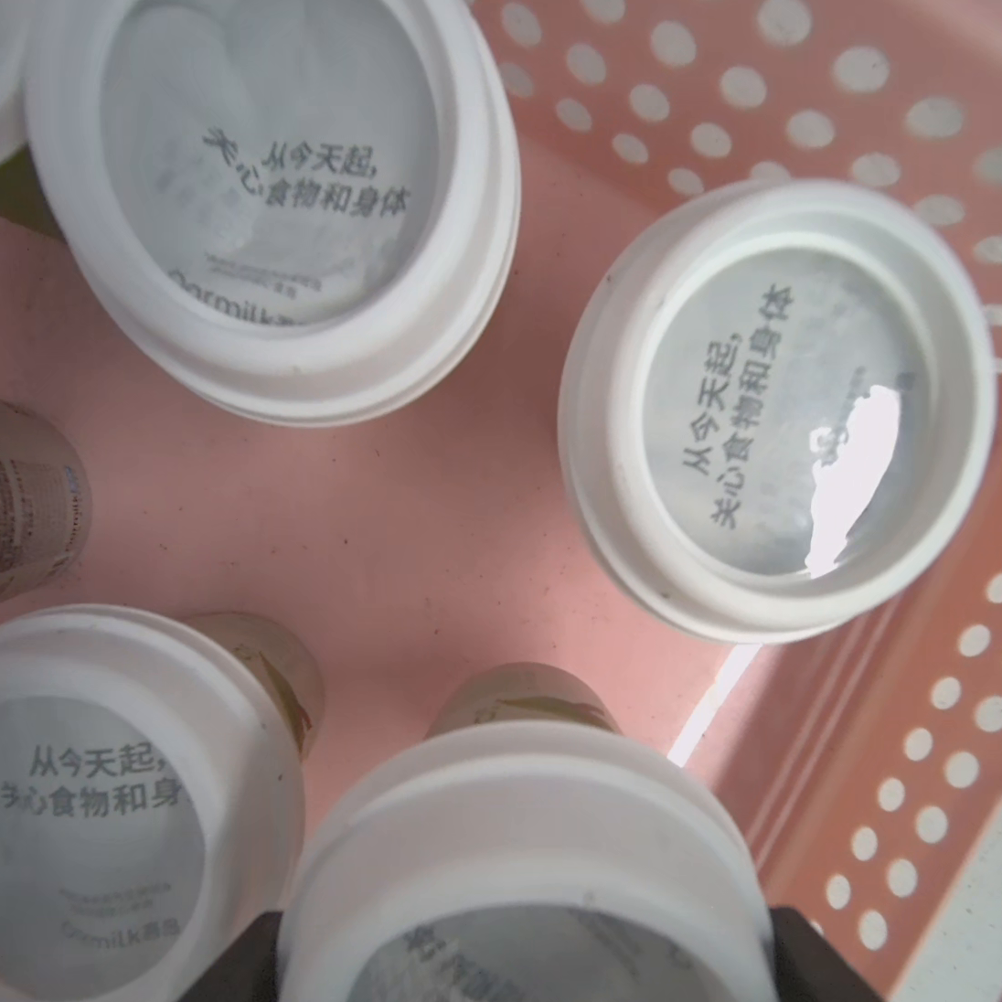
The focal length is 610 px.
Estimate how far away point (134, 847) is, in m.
0.105
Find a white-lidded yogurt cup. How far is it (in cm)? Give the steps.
Location: (777, 387)
Edges: (559, 411), (995, 411)
Size in pixels = 995 - 559 = 436 px
Physical size: about 7.1 cm
Distance = focal length * physical size / size in pixels = 610 * 7.1 / 436 = 9.9 cm
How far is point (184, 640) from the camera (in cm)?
10.9
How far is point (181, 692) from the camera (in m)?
0.104
